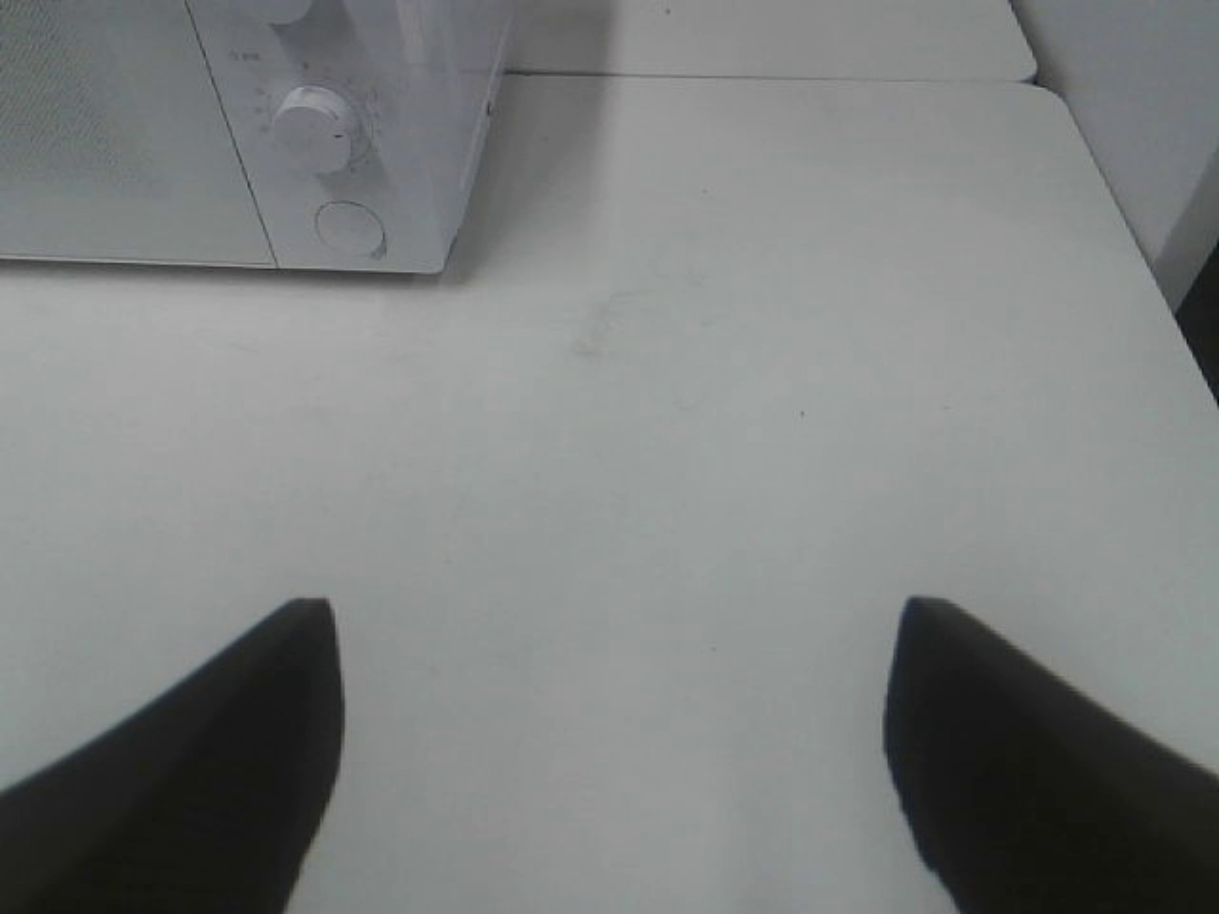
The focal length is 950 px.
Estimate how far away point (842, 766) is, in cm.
35.2
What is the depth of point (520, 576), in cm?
40.8
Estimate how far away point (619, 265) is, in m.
0.553
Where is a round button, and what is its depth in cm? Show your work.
Location: (349, 227)
Opposite edges: (316, 223), (384, 233)
Apparent size = sqrt((384 - 316)^2 + (233 - 223)^2) = 69 px
Real size ≈ 3.5 cm
Distance from the camera = focal length * real size / apparent size = 950 * 3.5 / 69 = 48.2 cm
